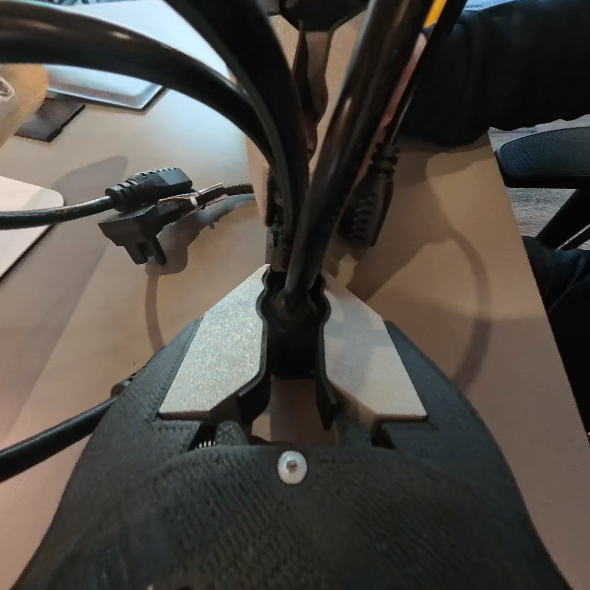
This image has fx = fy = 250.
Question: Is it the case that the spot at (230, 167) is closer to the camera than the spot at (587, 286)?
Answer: yes

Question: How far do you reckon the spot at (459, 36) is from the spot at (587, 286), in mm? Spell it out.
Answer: three hundred two millimetres

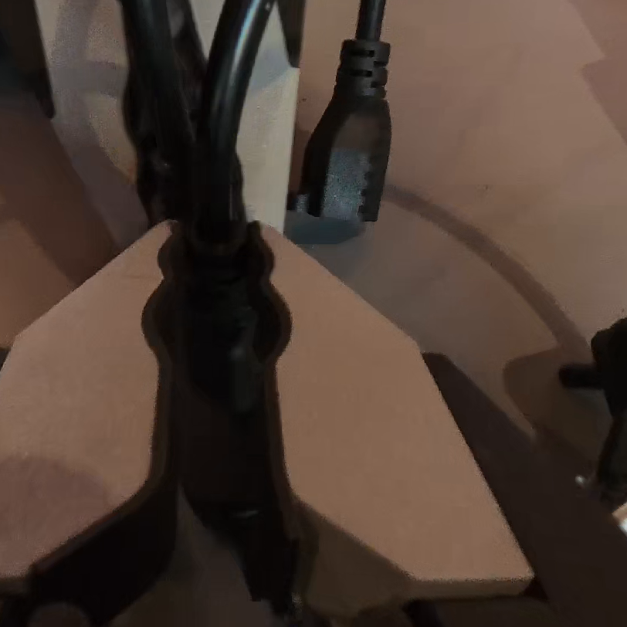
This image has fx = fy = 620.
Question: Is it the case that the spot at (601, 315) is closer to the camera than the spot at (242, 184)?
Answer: no

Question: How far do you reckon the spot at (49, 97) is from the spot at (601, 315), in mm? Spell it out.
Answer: one hundred ninety-six millimetres

